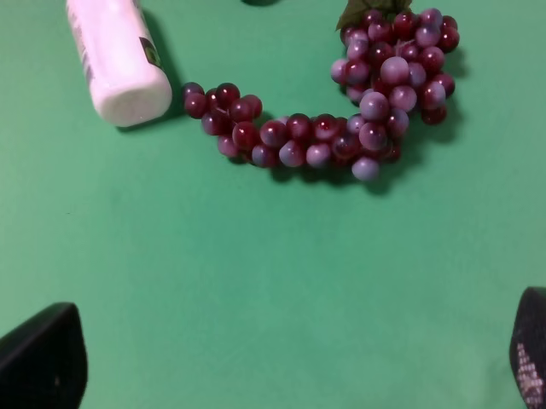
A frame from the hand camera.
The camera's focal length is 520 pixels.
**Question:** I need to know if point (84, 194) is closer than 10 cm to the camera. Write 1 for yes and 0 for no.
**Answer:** 0

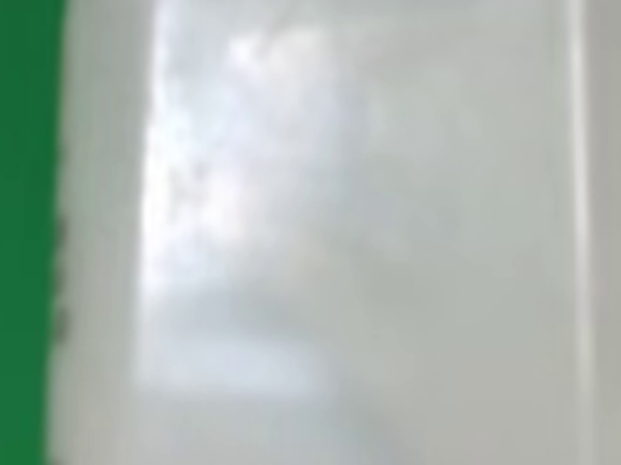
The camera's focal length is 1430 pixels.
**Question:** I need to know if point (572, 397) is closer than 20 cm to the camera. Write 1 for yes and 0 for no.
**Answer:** 1

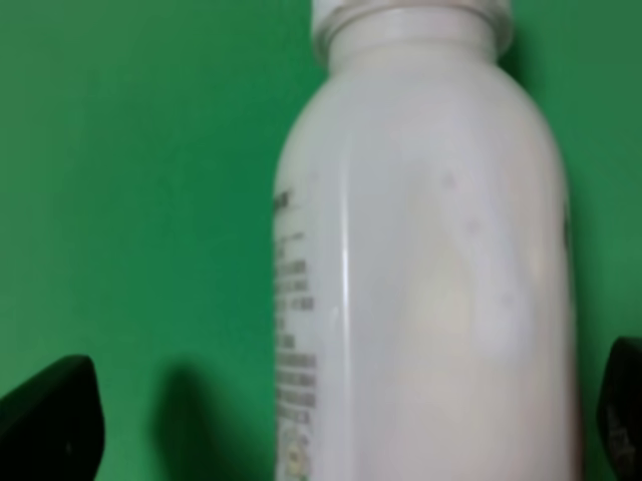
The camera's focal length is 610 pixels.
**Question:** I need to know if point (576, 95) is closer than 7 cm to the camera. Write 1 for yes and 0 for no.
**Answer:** 0

